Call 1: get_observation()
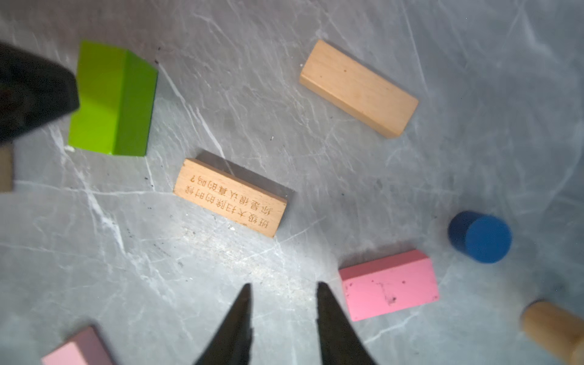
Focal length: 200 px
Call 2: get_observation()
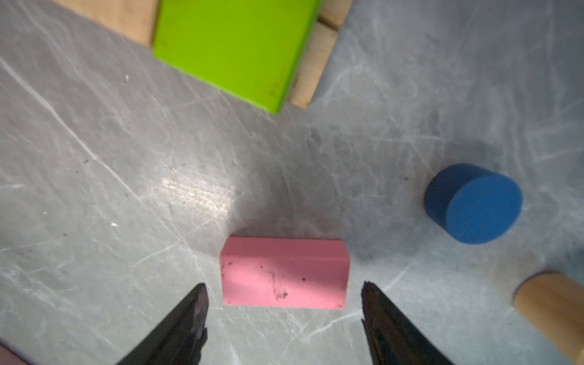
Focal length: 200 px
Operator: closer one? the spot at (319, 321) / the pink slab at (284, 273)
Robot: The pink slab at (284, 273).
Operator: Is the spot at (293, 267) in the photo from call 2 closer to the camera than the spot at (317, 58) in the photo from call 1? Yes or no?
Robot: Yes.
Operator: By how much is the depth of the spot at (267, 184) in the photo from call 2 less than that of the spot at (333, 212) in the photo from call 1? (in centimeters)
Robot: 5.2 cm.
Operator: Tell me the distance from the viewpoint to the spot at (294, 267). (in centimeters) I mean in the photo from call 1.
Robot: ~15.4 cm.
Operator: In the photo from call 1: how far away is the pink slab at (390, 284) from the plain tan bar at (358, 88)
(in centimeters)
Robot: ~12.3 cm.
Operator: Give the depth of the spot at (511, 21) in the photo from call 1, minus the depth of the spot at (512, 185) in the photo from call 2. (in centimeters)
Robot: 6.0 cm.
